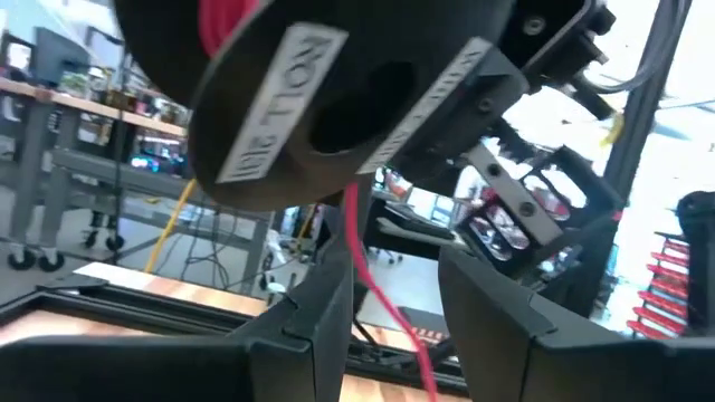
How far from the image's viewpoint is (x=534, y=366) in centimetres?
5.9

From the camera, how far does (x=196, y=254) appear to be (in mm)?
2288

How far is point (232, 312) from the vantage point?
554 millimetres

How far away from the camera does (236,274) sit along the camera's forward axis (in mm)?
2240

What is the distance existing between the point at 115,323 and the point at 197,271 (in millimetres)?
1944

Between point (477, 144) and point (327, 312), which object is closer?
point (327, 312)

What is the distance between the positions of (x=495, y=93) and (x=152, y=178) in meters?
2.249

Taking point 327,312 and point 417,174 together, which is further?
point 417,174

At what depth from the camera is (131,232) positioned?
8.753 ft

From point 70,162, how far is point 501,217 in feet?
8.026

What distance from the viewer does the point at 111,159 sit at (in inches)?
84.82

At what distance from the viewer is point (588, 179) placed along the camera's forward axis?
145 millimetres

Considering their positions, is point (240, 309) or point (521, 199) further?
point (240, 309)

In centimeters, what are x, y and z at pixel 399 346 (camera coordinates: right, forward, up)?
(6.9, 64.1, -25.2)

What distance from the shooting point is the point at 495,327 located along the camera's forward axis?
7.1 centimetres

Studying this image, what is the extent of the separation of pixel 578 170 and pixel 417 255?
0.809m

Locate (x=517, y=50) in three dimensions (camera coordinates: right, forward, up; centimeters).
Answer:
(7.4, 17.0, 7.3)

